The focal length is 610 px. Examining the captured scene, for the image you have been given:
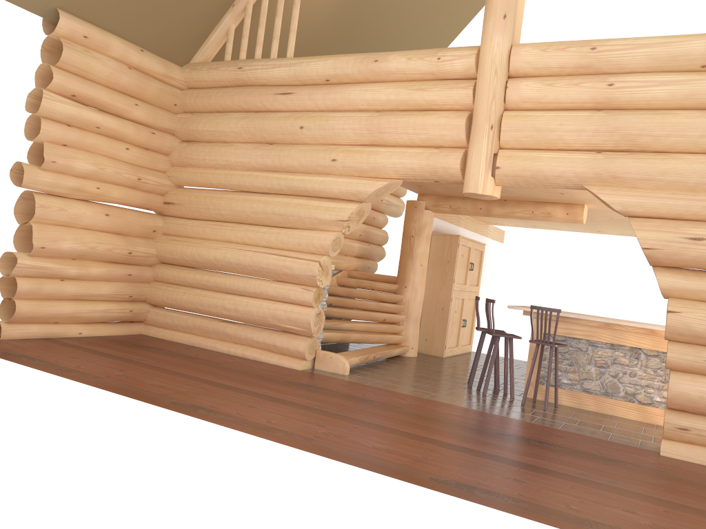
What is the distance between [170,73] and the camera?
9688 mm

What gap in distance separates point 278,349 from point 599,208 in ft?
19.3

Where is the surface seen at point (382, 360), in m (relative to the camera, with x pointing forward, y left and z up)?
(10.42, -0.50, -1.64)

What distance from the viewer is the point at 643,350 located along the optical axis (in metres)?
8.06

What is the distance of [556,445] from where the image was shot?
611 cm

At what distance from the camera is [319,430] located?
18.2ft

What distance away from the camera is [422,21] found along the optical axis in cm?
1303

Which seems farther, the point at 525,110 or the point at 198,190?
the point at 198,190

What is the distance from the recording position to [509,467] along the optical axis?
17.0ft

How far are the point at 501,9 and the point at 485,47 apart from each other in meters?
0.50

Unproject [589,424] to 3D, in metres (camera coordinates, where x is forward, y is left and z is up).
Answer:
(7.35, -2.85, -1.93)

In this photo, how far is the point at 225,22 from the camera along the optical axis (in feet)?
32.0

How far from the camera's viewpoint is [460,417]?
6819mm

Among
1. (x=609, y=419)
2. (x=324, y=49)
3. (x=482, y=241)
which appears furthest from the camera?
(x=482, y=241)

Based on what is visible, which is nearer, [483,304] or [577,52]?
[577,52]

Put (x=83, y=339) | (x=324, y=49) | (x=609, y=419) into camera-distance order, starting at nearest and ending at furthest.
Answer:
1. (x=609, y=419)
2. (x=83, y=339)
3. (x=324, y=49)

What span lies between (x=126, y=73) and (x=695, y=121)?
24.5 ft

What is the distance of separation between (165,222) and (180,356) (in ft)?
8.76

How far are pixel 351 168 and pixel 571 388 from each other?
4289 mm

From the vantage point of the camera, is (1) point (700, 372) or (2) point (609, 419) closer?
(1) point (700, 372)

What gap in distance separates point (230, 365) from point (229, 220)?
7.96 ft

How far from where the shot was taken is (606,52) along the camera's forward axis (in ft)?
22.7

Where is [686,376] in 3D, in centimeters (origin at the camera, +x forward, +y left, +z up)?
(635, -346, -116)
